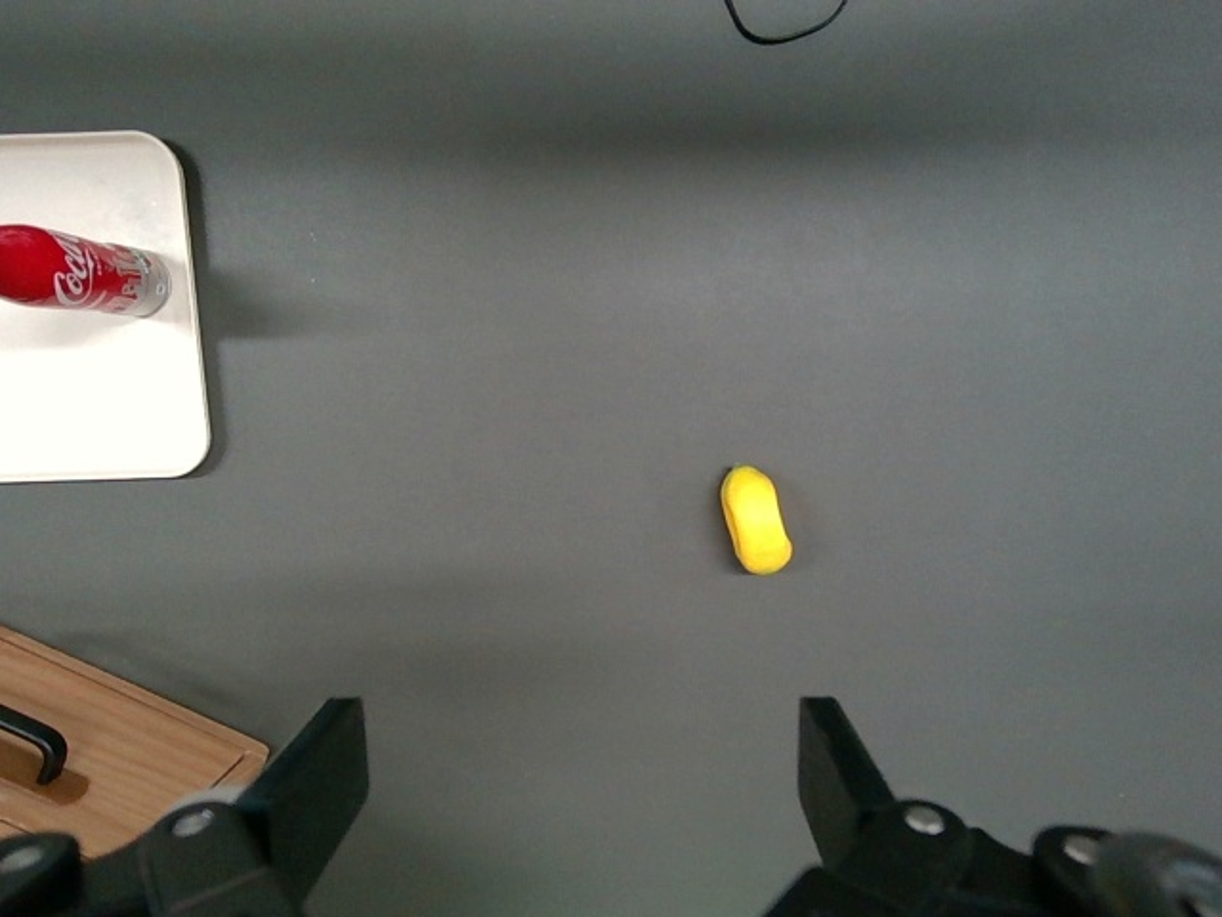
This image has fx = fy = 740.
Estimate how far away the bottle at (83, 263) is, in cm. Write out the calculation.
Real span ≈ 4.6 cm
Edge pixels: (80, 308), (86, 240)
Span in pixels = sqrt((86 - 80)^2 + (308 - 240)^2) = 68 px
Distance = focal length * real span / span in pixels = 740 * 4.6 / 68 = 50.1 cm
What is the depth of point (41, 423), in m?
0.588
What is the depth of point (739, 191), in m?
0.566
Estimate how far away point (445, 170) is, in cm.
56.5
